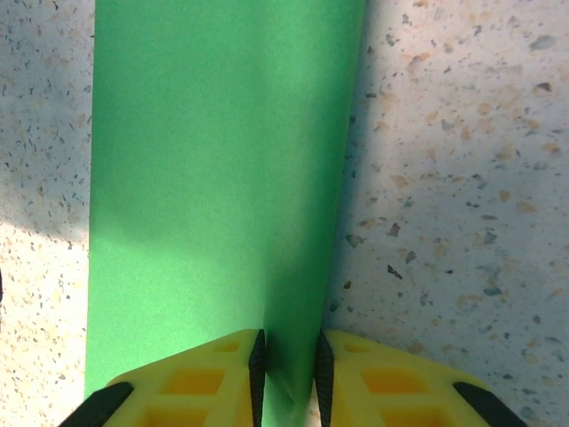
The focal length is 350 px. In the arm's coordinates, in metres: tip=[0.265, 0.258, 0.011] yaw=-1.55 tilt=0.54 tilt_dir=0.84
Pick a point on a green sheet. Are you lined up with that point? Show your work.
Green sheet: at (222, 98)
Spot straight below the gripper: (291, 346)
Gap right in the picture ≈ -0.020 m
Gap up in the picture ≈ 0.067 m
Picture right, in the arm's axes = (cos(yaw), sin(yaw)) = (cos(-1.55), sin(-1.55)) = (0.021, -1.000)
Picture up, in the arm's axes = (-sin(yaw), cos(yaw)) = (1.000, 0.021)
Move = gap right × picture right + gap up × picture up = -0.020 × (0.021, -1.000) + 0.067 × (1.000, 0.021) = (0.067, 0.021) m
Goal = tip + move = (0.265, 0.258) + (0.067, 0.021) = (0.332, 0.279) m
Length of the move = √(0.067² + 0.021²) = 0.070 m
Lined up (within 0.02 m)? 0.070 ≥ 0.02, so no
